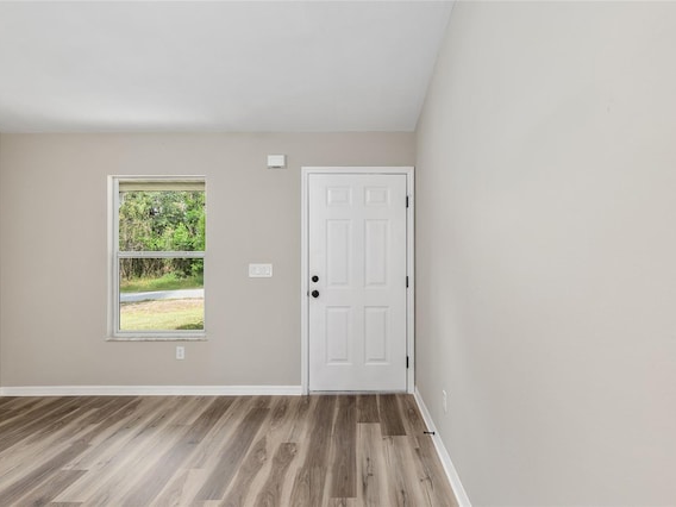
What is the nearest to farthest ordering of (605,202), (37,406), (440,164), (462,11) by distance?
(605,202) < (462,11) < (440,164) < (37,406)

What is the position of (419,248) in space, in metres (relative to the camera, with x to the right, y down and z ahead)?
(0.72, -0.05, 3.58)

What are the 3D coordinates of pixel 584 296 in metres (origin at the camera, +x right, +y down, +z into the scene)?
(0.54, 0.09, 0.87)

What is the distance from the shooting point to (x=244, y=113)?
347cm

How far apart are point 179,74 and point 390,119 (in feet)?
5.67

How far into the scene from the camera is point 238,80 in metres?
2.88

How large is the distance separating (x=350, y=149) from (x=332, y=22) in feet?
5.69

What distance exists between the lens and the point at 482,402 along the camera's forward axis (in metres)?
1.65

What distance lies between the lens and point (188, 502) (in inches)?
83.0

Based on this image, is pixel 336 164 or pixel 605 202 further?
pixel 336 164

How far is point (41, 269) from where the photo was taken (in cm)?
397

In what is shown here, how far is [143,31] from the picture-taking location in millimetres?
2292

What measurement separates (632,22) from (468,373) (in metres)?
1.51

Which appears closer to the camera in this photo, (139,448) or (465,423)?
(465,423)

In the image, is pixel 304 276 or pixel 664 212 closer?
pixel 664 212

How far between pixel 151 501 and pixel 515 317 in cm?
206

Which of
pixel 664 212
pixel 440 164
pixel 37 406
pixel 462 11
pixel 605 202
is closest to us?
pixel 664 212

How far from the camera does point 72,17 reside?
2.17m

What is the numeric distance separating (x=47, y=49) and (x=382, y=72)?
6.76 feet

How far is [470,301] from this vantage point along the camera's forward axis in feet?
5.98

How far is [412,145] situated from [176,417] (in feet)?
10.3

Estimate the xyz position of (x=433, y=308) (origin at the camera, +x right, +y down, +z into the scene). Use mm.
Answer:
(667, 384, 2815)

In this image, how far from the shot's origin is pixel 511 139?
132cm
